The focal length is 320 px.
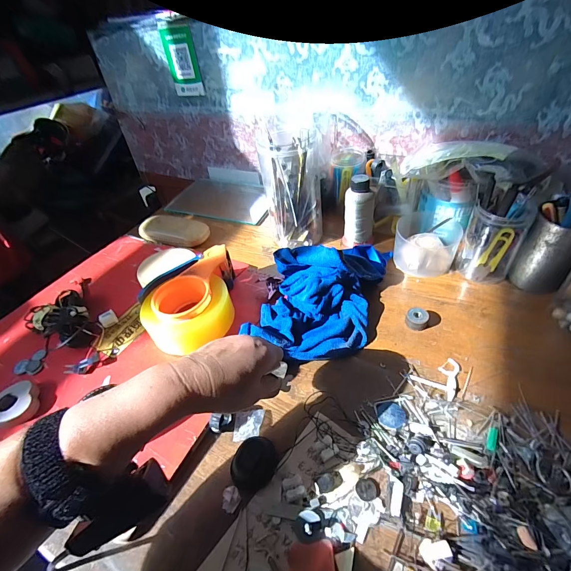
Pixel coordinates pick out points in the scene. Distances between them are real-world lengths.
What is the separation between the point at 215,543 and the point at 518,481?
279 millimetres

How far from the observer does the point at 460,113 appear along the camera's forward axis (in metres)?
0.518

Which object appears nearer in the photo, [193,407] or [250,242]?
[193,407]

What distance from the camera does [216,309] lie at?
434mm

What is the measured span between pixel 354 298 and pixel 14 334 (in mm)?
520

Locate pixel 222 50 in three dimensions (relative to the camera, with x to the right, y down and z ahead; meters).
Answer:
(-0.123, -0.462, 0.628)

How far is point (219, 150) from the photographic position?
775mm

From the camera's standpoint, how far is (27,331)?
0.493 meters

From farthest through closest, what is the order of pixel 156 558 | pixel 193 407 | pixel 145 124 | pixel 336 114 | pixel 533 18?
pixel 145 124, pixel 336 114, pixel 533 18, pixel 156 558, pixel 193 407

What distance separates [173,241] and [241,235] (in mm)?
136

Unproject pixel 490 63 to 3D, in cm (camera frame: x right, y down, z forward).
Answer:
(29.9, -32.3, 46.7)

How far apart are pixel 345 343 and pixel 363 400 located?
0.076 metres

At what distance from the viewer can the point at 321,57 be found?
1.829ft

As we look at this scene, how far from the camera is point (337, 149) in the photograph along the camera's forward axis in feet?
2.100

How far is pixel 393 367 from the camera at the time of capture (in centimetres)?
40.4

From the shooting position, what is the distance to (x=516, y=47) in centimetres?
44.6

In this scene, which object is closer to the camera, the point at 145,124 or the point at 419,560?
the point at 419,560

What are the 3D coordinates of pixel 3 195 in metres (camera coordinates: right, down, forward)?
(-0.957, -0.306, 1.086)

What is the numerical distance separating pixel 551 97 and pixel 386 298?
37.0 cm

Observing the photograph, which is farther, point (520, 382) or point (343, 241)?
point (343, 241)

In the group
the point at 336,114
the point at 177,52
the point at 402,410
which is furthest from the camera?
the point at 177,52

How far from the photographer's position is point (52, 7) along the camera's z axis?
111.1cm

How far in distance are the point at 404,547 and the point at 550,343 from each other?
313 millimetres
